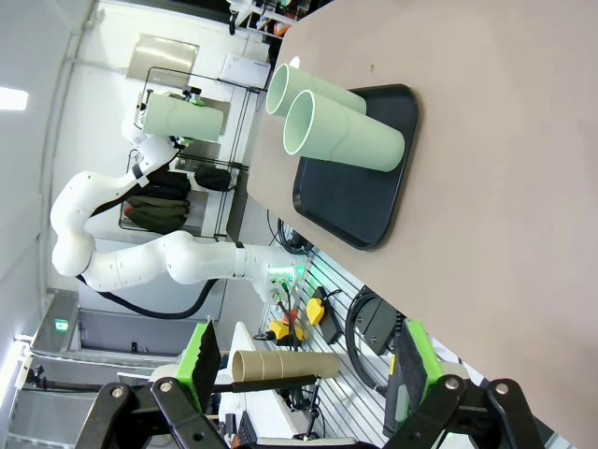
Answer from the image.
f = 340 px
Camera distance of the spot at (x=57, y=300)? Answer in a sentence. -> From the viewpoint of this photo, the spot at (x=57, y=300) is 4.19 m away.
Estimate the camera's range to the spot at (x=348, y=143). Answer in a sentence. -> The spot at (x=348, y=143) sits 0.42 m from the camera.
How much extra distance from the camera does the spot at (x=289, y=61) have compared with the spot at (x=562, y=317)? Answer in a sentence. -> Relative to the spot at (x=562, y=317), the spot at (x=289, y=61) is further back by 0.70 m.
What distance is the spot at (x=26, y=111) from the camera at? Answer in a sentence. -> From the viewpoint of this photo, the spot at (x=26, y=111) is 2.49 m away.
